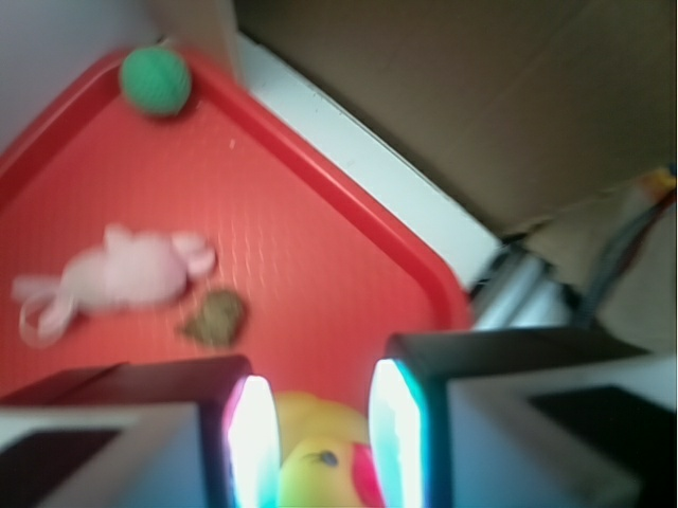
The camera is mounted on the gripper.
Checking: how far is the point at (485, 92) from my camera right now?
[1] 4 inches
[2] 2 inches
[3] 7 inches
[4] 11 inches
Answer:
[3]
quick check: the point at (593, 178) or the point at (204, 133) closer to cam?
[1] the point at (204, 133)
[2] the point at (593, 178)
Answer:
[2]
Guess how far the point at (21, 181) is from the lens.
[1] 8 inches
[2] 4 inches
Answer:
[1]
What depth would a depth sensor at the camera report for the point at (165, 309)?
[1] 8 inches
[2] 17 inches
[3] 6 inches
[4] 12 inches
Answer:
[1]
